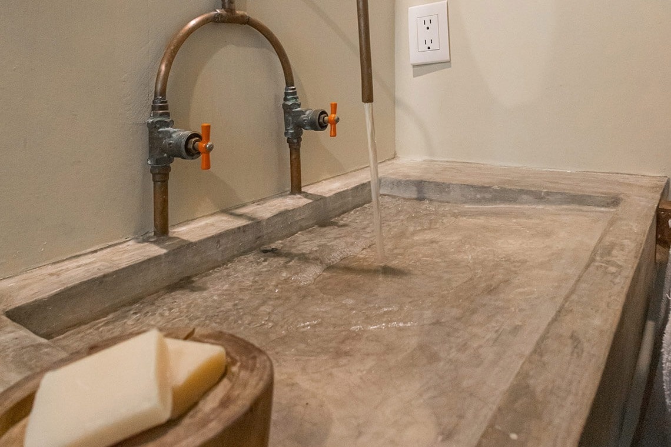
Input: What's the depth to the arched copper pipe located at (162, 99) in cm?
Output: About 96.1 centimetres from the camera.
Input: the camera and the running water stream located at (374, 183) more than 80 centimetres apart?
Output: Yes
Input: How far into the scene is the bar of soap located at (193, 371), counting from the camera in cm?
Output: Close to 55.8 centimetres.
